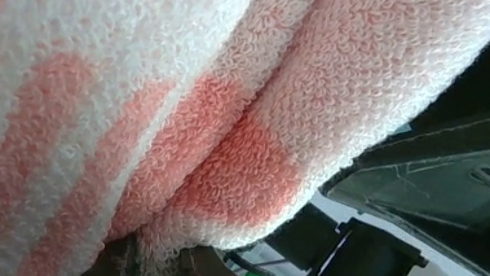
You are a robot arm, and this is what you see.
Input: to reach the towel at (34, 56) do the jaws go right?
Output: No
